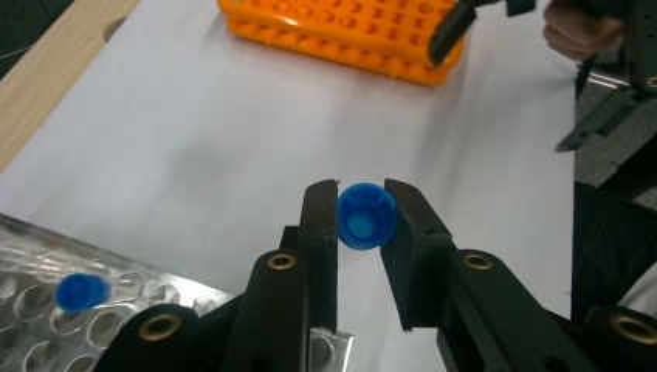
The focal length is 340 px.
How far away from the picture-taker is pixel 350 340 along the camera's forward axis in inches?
7.53

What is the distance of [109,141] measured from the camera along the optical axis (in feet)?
1.036

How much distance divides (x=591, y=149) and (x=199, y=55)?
4.110 ft

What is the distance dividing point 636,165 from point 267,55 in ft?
1.771

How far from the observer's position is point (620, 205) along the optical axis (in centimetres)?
41.9

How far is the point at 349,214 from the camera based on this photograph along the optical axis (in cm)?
9.9

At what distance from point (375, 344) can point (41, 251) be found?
0.232m

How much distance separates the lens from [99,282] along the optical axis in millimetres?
156

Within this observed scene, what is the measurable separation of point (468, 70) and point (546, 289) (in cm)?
23.0

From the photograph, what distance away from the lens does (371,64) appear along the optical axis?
341 millimetres

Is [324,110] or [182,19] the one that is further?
[182,19]

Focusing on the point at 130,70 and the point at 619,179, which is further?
the point at 619,179

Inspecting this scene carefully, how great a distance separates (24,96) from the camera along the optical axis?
14.05 inches

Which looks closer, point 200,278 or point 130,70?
point 200,278

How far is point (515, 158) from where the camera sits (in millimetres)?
325

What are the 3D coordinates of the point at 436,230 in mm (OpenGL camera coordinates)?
(25, -10, -79)

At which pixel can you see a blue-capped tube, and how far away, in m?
(368, 214), 0.098 m

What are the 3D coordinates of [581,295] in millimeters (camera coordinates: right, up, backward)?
(288, -124, -379)
